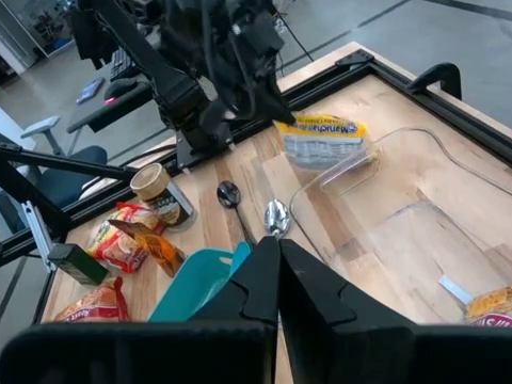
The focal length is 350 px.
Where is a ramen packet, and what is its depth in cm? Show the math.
Position in the image: (100, 307)
Edges: (62, 310), (124, 298)
Size in pixels = sqrt((124 - 62)**2 + (310 - 298)**2) = 63 px
Real size ~ 9.3 cm
Depth = focal length * real size / size in pixels = 350 * 9.3 / 63 = 51.7 cm
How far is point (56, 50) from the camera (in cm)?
517.9
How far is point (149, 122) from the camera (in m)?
3.208
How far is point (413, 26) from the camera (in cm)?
254.5
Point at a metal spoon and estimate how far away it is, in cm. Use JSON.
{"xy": [228, 193], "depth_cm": 58.2}
